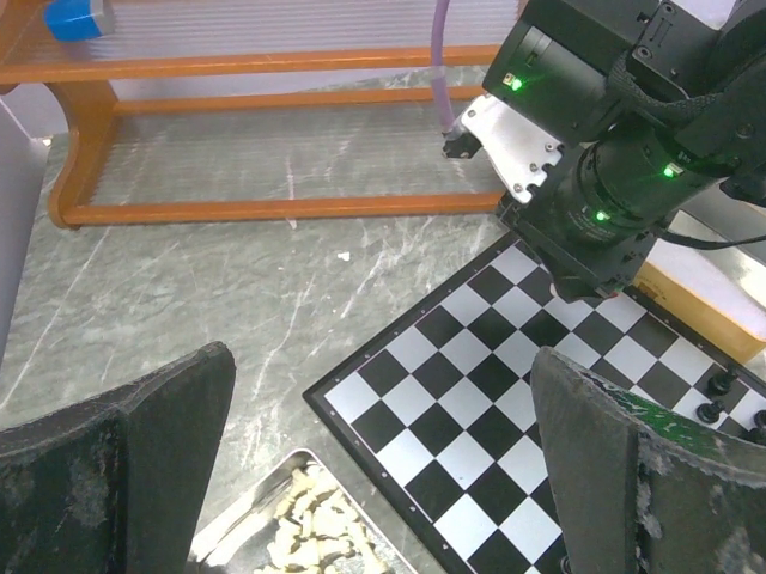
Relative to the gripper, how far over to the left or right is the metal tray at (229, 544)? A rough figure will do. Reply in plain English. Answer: Measured left/right from the fingertips, the metal tray at (229, 544) sits 12 cm left.
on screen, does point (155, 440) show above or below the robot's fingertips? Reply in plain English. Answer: Point (155, 440) appears below the robot's fingertips in the picture.
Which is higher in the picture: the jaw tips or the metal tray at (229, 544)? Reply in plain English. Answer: The jaw tips are higher in the picture.
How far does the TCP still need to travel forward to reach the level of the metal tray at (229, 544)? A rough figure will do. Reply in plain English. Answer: Along the tool axis, the metal tray at (229, 544) sits beyond the tool tip by 1 cm.
